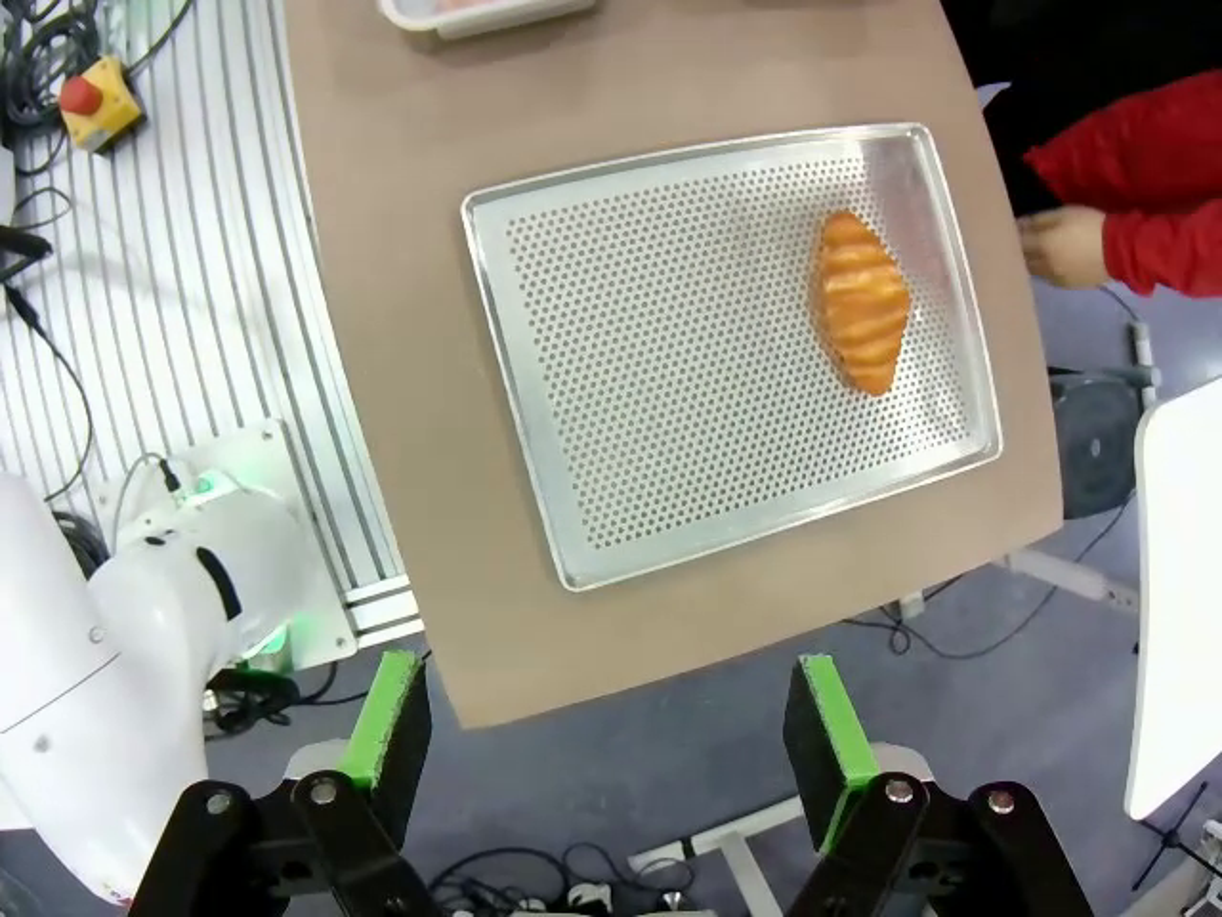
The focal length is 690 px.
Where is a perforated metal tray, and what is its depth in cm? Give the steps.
Location: (690, 421)
Opposite edges: (691, 147), (787, 526)
Apparent span = sqrt((787 - 691)^2 + (526 - 147)^2) = 391 px
Actual span ≈ 31.0 cm
Distance = focal length * actual span / apparent span = 690 * 31.0 / 391 = 54.7 cm
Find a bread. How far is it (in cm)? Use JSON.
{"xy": [860, 295], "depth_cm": 48.7}
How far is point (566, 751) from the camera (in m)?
1.505
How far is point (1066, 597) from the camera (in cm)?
163.1
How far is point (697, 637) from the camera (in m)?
0.547
